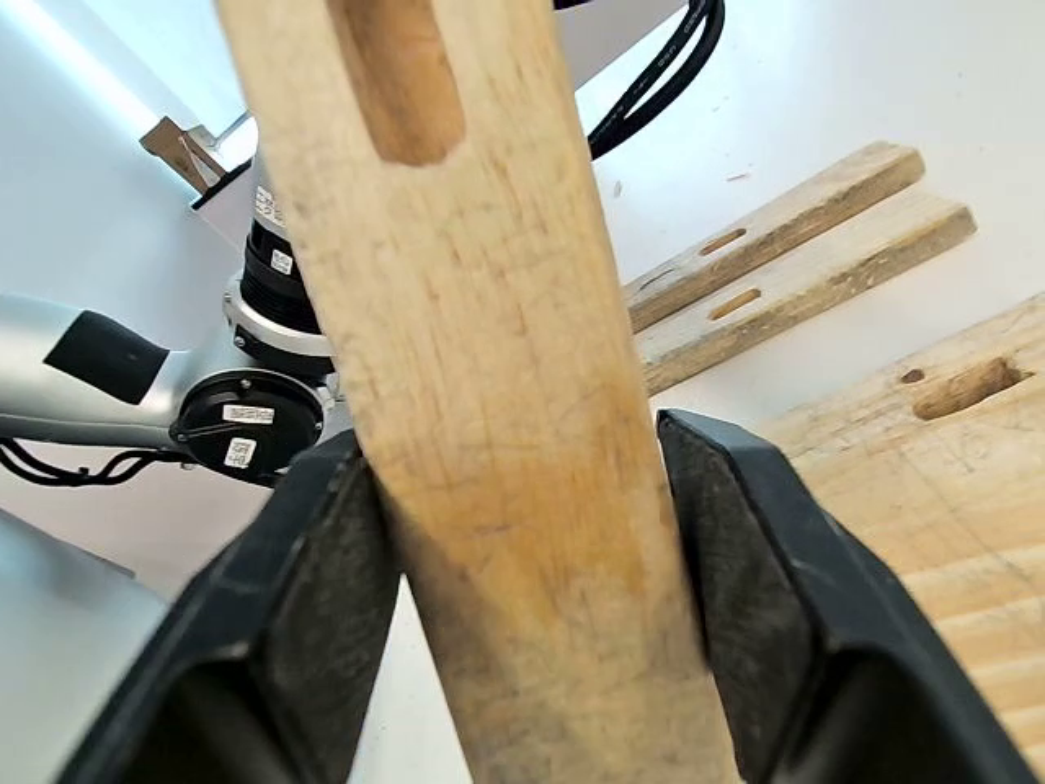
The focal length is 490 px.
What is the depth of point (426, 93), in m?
0.07
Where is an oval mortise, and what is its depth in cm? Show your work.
Pixel: (394, 49)
Edges: (354, 89), (448, 62)
Size in pixels = √((448 − 354)² + (89 − 62)²) = 98 px
Real size ≈ 1.4 cm
Distance from the camera = focal length × real size ÷ size in pixels = 490 × 1.4 ÷ 98 = 7.0 cm
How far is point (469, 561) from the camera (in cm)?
7.2
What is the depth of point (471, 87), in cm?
6.9
